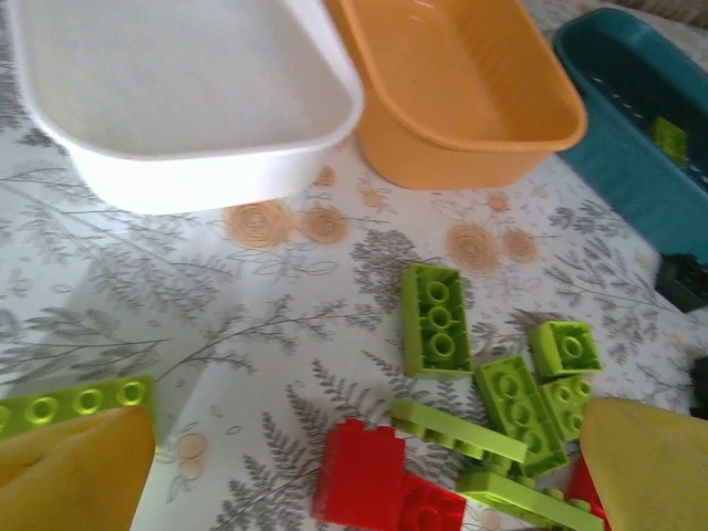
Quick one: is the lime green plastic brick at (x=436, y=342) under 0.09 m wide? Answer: yes
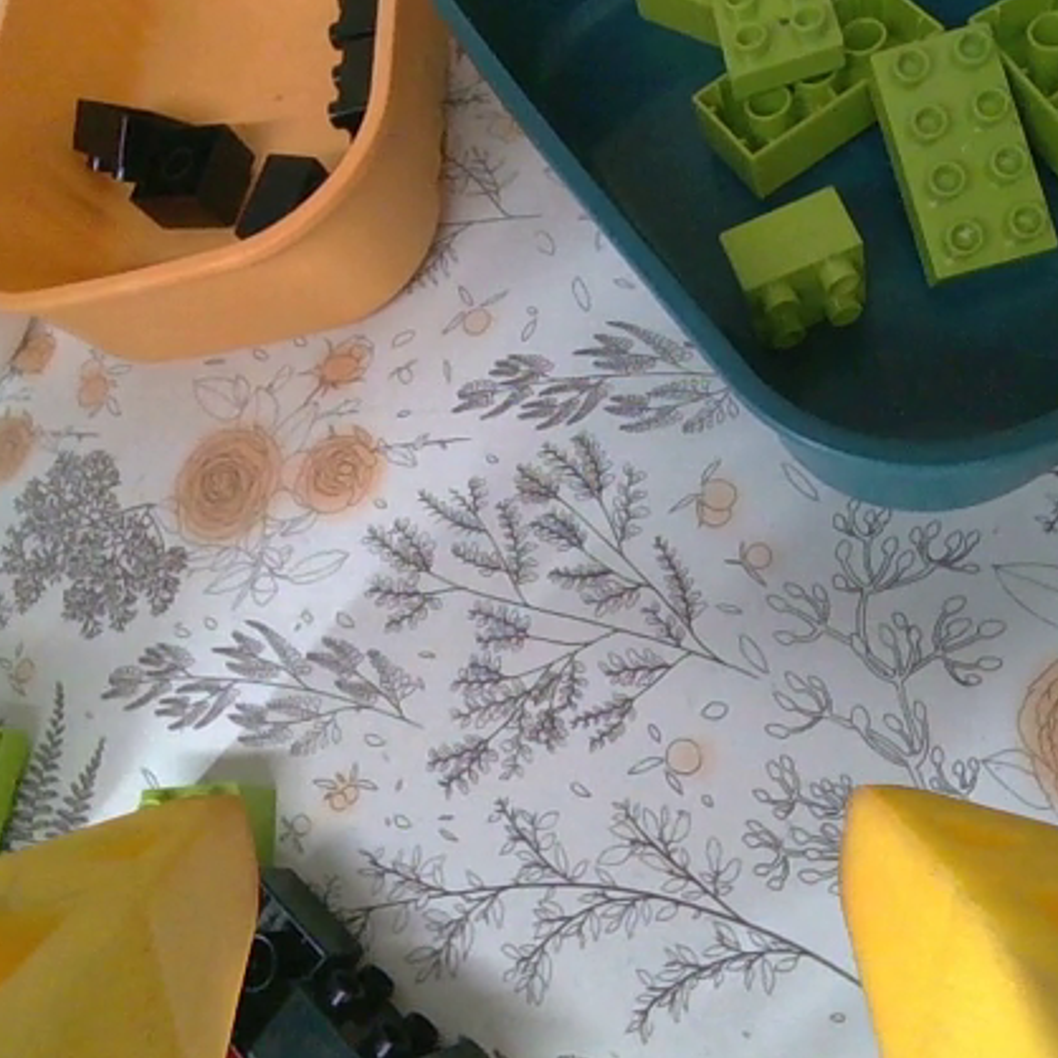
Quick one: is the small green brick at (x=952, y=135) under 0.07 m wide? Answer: yes
